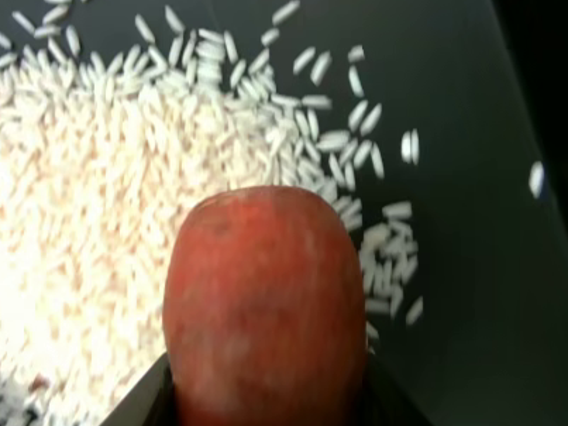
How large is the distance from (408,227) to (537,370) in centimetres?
5.2

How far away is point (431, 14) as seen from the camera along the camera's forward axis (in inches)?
4.22

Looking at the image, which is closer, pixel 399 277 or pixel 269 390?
pixel 269 390

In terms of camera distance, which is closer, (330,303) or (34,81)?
(330,303)

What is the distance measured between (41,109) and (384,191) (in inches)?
3.44

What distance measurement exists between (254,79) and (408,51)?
0.037 meters

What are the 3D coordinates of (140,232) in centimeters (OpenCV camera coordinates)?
(-3.7, 0.5, 11.6)

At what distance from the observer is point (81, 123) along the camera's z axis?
0.367ft

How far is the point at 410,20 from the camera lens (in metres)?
0.107

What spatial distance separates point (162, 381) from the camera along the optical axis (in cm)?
7.8

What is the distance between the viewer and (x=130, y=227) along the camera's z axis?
0.379 ft

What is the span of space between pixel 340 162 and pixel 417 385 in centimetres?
6.3

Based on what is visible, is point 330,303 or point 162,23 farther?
point 162,23

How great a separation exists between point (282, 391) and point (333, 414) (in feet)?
0.033

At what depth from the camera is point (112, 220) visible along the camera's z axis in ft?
0.378

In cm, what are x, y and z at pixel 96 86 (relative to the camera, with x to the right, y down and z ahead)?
(-4.6, -3.1, 11.1)

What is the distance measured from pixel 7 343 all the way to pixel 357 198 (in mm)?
102

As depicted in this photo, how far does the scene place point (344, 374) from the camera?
74 millimetres

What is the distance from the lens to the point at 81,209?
0.115m

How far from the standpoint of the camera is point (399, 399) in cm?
7.2

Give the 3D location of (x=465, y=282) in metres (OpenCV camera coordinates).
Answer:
(0.047, 0.018, 0.118)
